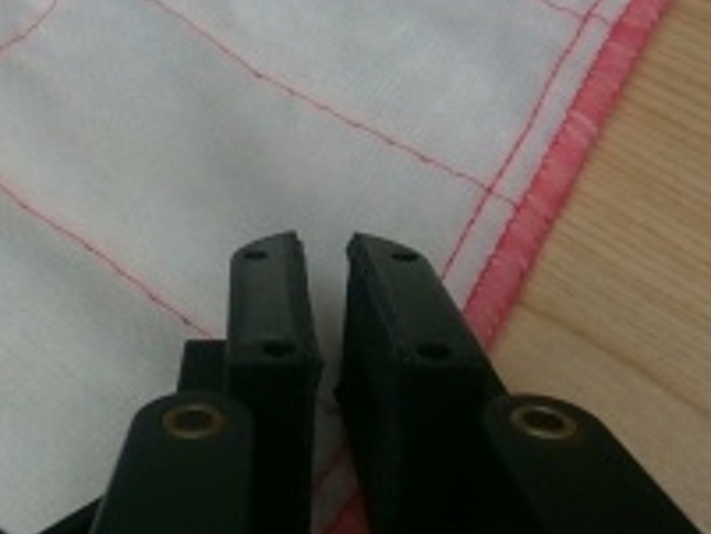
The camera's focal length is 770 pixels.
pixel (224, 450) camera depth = 6.5cm.
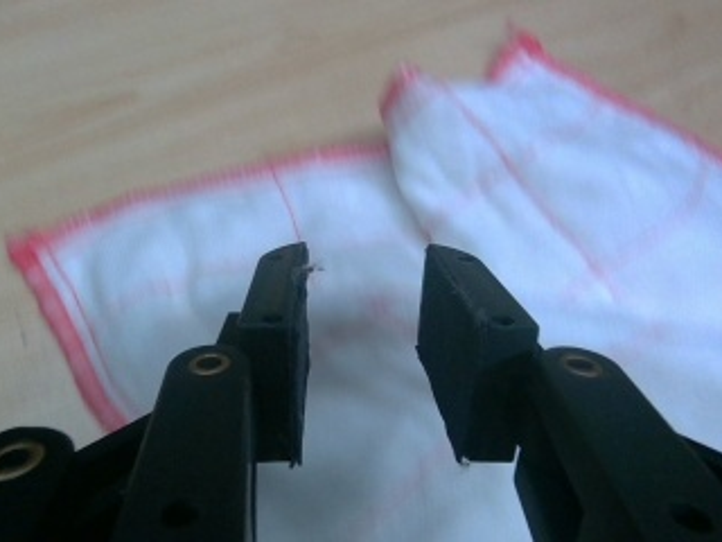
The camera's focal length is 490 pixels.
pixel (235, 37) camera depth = 21.7cm.
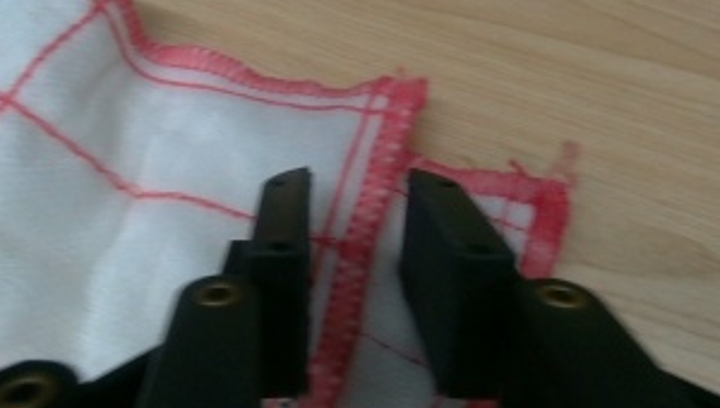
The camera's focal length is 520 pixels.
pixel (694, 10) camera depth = 15.1cm.
